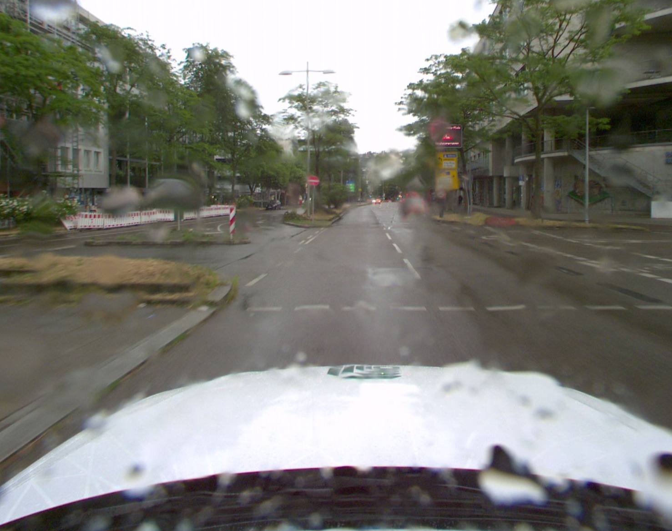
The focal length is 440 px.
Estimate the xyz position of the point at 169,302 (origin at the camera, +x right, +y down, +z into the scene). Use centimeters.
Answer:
(-242, 50, 674)

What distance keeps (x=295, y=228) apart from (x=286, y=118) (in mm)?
16585

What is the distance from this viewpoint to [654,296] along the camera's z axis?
22.2 feet

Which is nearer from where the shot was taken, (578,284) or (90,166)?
(578,284)

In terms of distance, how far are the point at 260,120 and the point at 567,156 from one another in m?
40.4

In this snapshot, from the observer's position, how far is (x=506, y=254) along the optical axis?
12468 mm

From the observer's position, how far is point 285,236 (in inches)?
789

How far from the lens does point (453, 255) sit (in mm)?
12151

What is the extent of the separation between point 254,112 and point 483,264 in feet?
176

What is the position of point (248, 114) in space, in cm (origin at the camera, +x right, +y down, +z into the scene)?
(-1209, -2055, 5906)

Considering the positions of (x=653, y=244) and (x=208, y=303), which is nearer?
(x=208, y=303)

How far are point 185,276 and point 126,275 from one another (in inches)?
42.9

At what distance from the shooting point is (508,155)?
47.0 m

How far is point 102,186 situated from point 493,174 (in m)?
44.0

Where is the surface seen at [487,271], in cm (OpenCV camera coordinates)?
(323, 11, 933)

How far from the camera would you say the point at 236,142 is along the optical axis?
2402 inches

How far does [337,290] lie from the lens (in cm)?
767

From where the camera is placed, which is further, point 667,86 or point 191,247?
point 667,86

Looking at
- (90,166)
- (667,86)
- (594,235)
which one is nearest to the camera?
(594,235)

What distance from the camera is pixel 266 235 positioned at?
20.6m

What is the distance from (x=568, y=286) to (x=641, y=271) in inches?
104

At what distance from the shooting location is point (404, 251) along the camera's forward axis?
1342cm

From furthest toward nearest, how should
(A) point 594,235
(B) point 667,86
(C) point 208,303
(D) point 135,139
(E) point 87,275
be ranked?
(D) point 135,139
(B) point 667,86
(A) point 594,235
(E) point 87,275
(C) point 208,303
